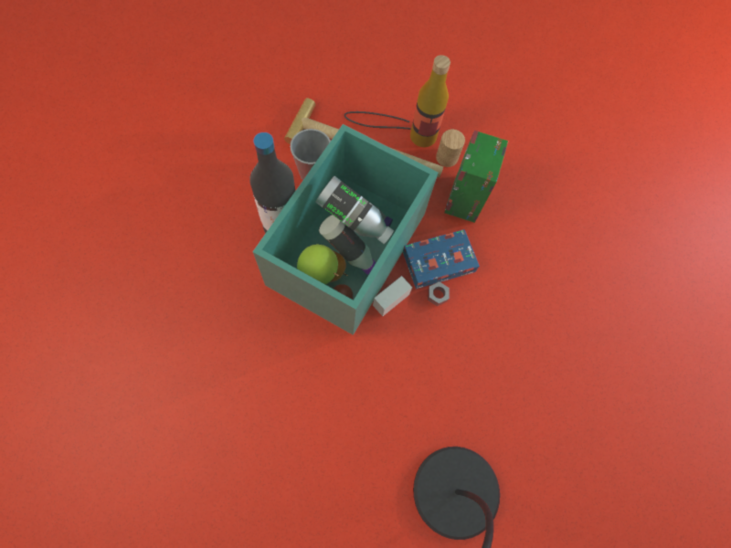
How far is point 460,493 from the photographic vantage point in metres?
0.888

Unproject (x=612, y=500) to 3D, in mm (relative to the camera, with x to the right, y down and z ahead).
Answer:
(438, 400, 962)

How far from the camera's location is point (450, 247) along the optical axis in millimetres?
1082

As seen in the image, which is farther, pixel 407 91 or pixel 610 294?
pixel 407 91

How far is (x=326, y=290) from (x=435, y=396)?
302 mm

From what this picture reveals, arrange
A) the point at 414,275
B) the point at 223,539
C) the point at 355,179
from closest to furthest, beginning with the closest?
1. the point at 223,539
2. the point at 414,275
3. the point at 355,179

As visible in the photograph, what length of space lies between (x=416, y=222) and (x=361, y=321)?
0.223 meters

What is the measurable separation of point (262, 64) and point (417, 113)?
0.404 metres

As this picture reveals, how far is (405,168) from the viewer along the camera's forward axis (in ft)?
3.308

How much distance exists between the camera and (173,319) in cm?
103.8

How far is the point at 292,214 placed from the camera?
0.970 meters

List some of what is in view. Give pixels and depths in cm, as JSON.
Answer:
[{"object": "cylinder", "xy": [450, 148], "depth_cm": 112.2}, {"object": "bottle", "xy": [347, 244], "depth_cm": 100.5}, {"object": "cup", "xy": [308, 149], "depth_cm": 113.3}]

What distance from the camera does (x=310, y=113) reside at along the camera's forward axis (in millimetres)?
1200

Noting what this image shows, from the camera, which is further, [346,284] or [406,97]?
[406,97]

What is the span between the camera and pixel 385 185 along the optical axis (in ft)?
3.612

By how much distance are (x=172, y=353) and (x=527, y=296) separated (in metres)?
0.698

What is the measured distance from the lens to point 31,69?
48.18 inches

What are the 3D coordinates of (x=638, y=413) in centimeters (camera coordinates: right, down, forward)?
(51.1, 26.1, 101.8)
